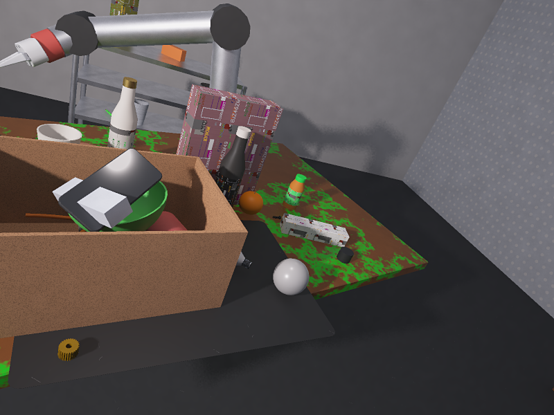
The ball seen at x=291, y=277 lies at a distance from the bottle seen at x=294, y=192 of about 0.391 metres.
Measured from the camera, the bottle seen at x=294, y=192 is 1.049 metres away.
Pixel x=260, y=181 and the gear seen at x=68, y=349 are 0.777 metres apart.
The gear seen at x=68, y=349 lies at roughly 0.478 metres from the camera.
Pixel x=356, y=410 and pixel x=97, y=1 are 2.782 metres apart.
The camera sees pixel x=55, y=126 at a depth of 0.810 metres.
